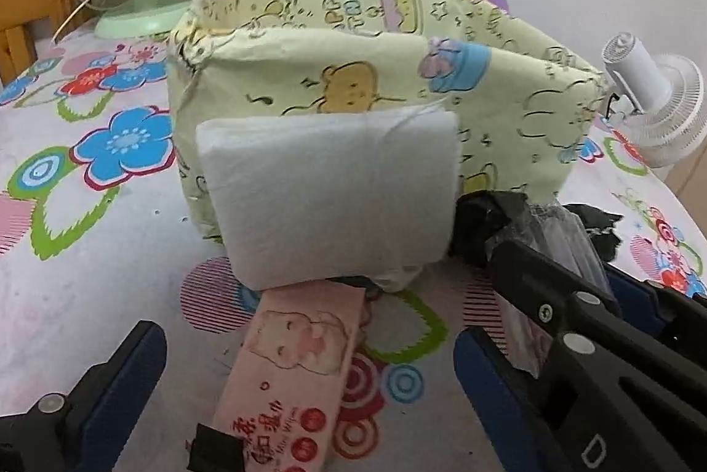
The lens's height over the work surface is 13.6 cm.
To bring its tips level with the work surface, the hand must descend 1.9 cm.
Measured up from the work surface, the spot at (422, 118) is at 7.9 cm.
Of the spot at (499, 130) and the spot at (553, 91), the spot at (553, 91) is higher.
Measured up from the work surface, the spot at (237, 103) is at 7.6 cm.
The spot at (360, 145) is 7.0 cm above the work surface.
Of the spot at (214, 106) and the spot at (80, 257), the spot at (80, 257) is lower.
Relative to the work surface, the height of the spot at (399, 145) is 7.1 cm.
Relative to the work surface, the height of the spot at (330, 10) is 7.1 cm.
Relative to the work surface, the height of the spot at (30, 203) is 0.0 cm.
